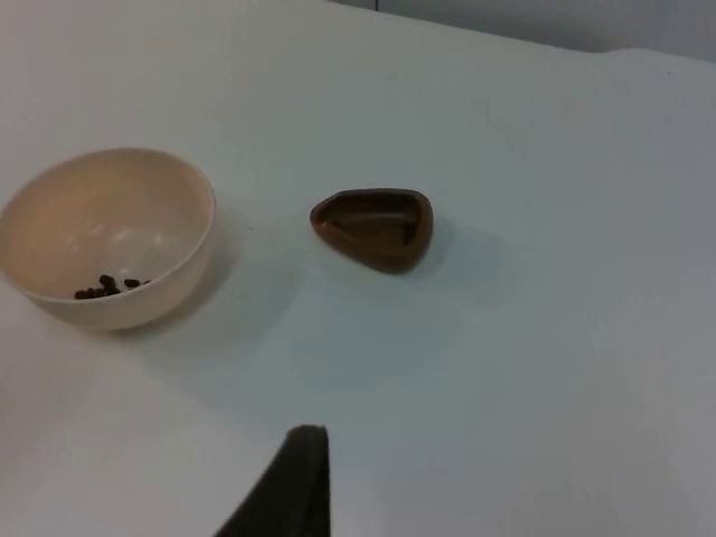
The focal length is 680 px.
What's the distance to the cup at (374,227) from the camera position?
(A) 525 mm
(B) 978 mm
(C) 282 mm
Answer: (A) 525 mm
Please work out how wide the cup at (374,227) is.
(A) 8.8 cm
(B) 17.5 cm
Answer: (A) 8.8 cm
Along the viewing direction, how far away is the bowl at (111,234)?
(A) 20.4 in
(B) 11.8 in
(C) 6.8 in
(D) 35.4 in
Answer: (A) 20.4 in
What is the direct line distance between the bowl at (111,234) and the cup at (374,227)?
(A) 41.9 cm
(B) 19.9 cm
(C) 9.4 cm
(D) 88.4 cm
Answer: (B) 19.9 cm
